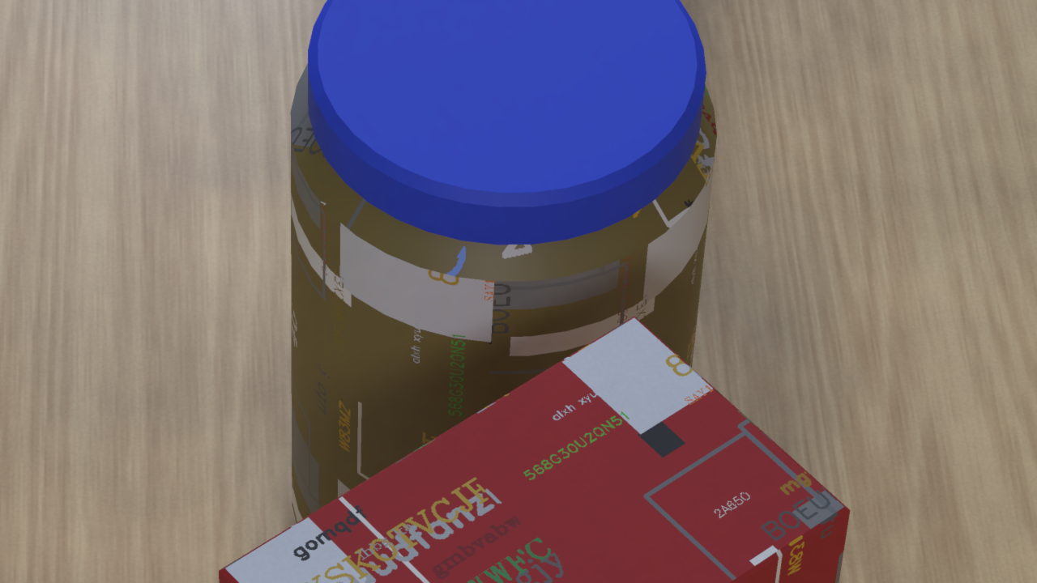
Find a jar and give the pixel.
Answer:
(482, 210)

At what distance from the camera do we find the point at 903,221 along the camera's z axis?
3.304ft

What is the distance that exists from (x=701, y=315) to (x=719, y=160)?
5.2 cm

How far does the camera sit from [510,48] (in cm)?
83.4

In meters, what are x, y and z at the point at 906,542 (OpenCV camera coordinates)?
(0.089, 0.058, 0.940)

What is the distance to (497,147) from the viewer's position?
0.82 m

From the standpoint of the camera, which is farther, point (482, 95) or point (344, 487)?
point (344, 487)

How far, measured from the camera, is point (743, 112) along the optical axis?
1.03m

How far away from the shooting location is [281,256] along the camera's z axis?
39.02 inches

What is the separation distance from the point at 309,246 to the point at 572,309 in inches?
2.31

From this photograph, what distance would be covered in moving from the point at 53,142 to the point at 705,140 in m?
0.23

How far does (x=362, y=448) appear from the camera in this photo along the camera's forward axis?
873 millimetres

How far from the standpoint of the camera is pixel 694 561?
0.72 metres

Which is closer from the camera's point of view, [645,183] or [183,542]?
[645,183]

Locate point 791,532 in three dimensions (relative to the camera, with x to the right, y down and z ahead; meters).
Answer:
(0.048, 0.043, 0.725)

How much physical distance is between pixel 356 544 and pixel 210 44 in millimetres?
340

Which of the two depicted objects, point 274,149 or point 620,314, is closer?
point 620,314

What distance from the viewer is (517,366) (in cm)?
83.8
